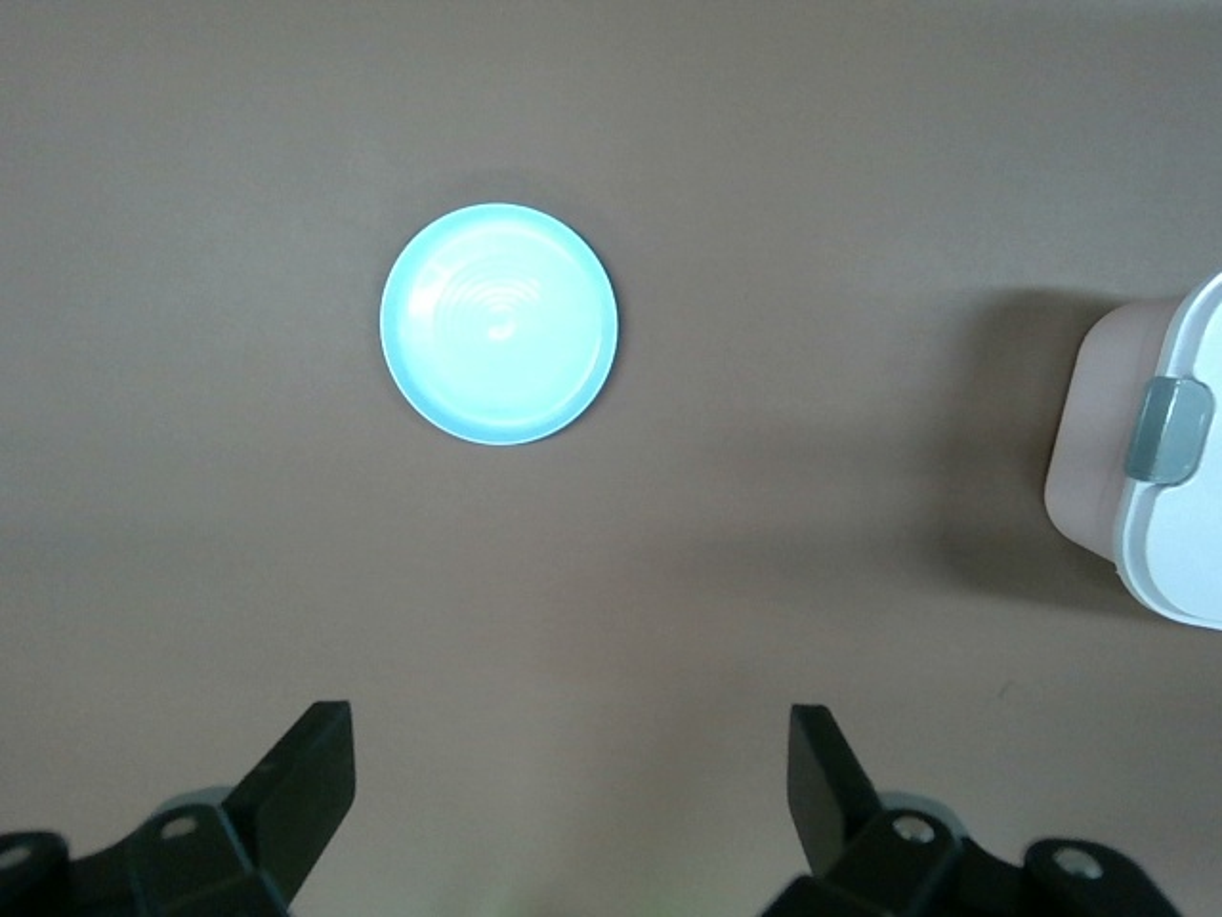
Give me the range from the camera to the white box. [cm] No need to be exact. Just the number.
46
From this photo, how wide is the blue plate in cm? No need to be exact. Just the number.
19
Tell me the distance from the viewpoint to the blue plate. [cm] No need to be exact. Just the number.
59
